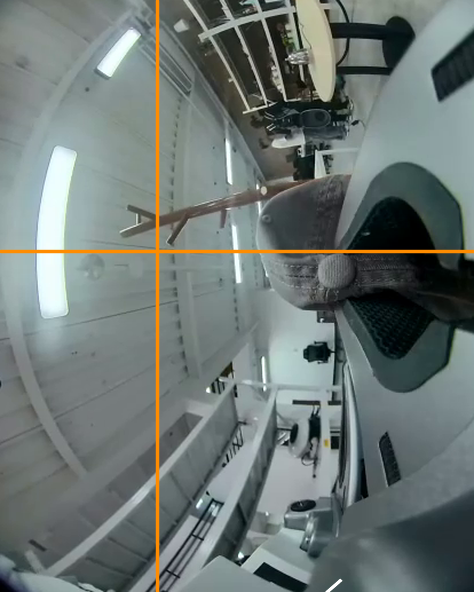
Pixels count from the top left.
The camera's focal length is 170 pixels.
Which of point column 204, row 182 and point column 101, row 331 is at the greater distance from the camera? point column 204, row 182
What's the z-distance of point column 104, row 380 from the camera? 1.35 meters
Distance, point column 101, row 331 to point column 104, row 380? 0.46 meters
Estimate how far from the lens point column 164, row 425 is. 1.64 meters
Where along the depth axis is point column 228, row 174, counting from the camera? 2.96 meters
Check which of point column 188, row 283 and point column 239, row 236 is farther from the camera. point column 239, row 236
